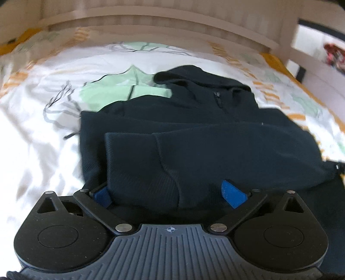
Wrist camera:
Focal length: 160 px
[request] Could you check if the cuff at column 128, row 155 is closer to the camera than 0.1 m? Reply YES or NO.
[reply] NO
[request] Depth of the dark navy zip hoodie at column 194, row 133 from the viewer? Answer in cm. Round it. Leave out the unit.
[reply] 18
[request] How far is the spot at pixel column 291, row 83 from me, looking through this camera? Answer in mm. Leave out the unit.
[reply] 620
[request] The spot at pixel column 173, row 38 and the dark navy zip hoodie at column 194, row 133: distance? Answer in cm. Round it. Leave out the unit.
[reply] 83
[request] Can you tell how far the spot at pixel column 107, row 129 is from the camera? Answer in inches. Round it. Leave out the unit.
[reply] 7
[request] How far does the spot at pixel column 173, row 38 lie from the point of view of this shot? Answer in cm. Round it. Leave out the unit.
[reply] 77
